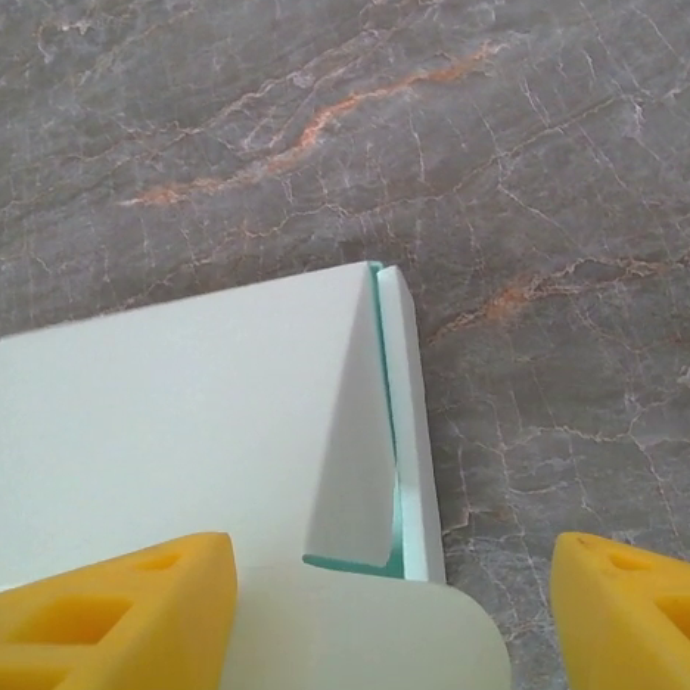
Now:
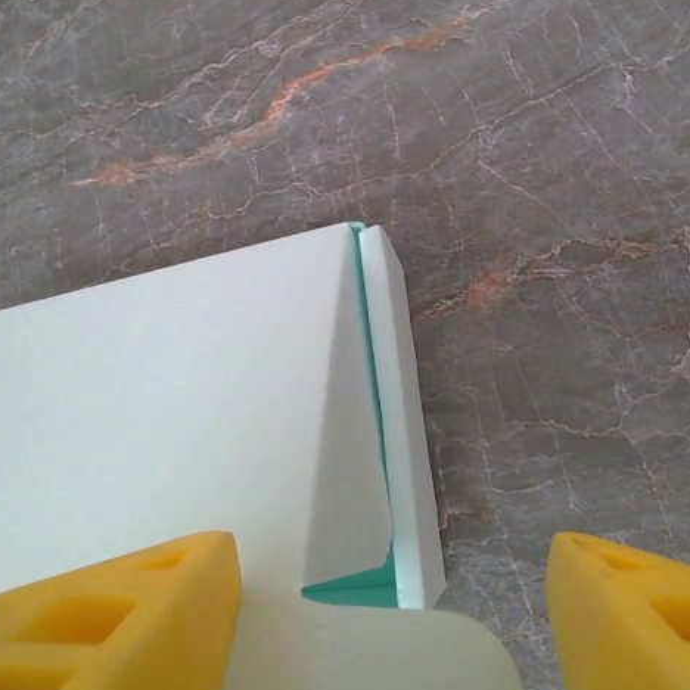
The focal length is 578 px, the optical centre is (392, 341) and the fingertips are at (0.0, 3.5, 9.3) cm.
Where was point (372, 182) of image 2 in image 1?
[398, 204]
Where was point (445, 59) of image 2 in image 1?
[468, 91]
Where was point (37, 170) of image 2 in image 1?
[86, 191]
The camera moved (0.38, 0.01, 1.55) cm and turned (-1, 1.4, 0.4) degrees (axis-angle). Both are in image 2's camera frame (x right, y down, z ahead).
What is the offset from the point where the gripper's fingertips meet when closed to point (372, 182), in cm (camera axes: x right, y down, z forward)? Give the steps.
Same point in image 1: (398, 204)
Lens distortion: small
With the camera's turn undone = (398, 204) rotated by (1, -1.4, -0.4) degrees = (383, 193)
Shift in x = 383 - 372 = 11 px
Pixels from centre = 383 - 392 = -9 px
Depth = (focal length * move right - pixels from centre * move ahead) / shift = (578 * 0.38 - (-9) * 1.55) / 11 = (219.64 - (-13.95)) / 11 = 233.59 / 11 = 21.2 cm
Right of the camera = (x - centre x) * depth / focal length = (372 - 392) * 21.2 / 578 = -0.7 cm
Down from the camera = (y - centre y) * depth / focal length = (182 - 341) * 21.2 / 578 = -5.8 cm
From the fingertips = (right, down, depth) - fingertips = (-0.7, -5.8, 21.2) - (0.0, 3.5, 9.3) = (-0.7, -9.3, 11.9) cm
Between the fingers? no
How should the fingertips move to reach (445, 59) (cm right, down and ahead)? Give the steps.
Same point in image 1: (468, 91)
Lens distortion: small
With the camera's turn undone = (468, 91) rotated by (1, -1.4, -0.4) degrees = (452, 79)
Shift in y = 79 - 59 = 20 px
Pixels from centre = 79 - 341 = -262 px
Depth = (focal length * move down - pixels from centre * move ahead) / shift = (578 * 0.01 - (-262) * 1.55) / 20 = (5.78 - (-406.1)) / 20 = 411.88 / 20 = 20.6 cm
Right of the camera = (x - centre x) * depth / focal length = (445 - 392) * 20.6 / 578 = 1.9 cm
Down from the camera = (y - centre y) * depth / focal length = (59 - 341) * 20.6 / 578 = -10.1 cm
From the fingertips = (right, down, depth) - fingertips = (1.9, -10.1, 20.6) - (0.0, 3.5, 9.3) = (1.9, -13.6, 11.3) cm
Between the fingers? no
